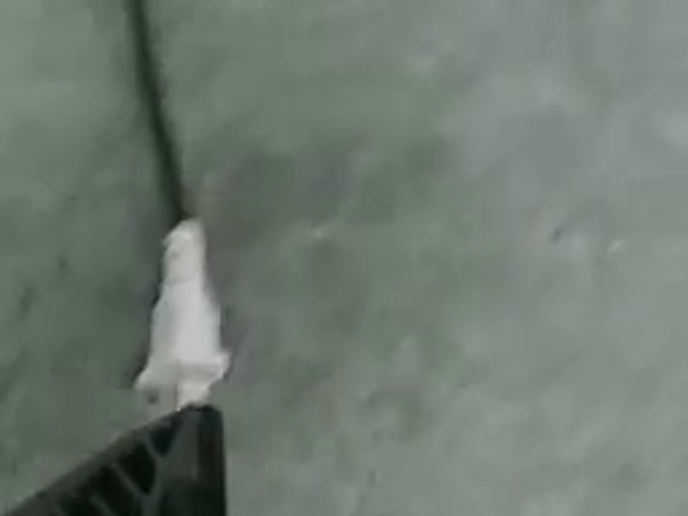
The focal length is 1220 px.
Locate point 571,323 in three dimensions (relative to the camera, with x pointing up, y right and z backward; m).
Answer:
(-0.018, 0.064, -0.347)

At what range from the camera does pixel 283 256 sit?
30.6 centimetres

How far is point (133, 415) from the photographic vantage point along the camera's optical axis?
279mm

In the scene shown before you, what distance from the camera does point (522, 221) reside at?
345 mm

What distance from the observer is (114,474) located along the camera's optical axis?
0.382 feet

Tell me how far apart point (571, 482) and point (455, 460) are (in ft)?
0.123

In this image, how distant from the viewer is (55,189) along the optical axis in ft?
0.913

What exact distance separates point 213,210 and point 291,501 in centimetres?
7.3

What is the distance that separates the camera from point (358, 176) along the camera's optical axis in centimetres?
32.2

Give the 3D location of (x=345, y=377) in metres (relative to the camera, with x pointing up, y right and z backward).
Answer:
(-0.030, 0.000, -0.309)

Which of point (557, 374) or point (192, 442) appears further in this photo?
point (557, 374)

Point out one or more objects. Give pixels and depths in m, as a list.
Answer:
- small white two-prong plug (181,323): 0.284 m

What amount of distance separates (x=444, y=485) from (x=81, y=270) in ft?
0.360

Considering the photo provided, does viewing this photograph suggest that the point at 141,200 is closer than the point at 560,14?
Yes

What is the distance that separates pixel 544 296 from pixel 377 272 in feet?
0.177

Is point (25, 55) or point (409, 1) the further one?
point (409, 1)

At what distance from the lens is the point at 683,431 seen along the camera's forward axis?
0.359m

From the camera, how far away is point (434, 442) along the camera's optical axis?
31.8 cm
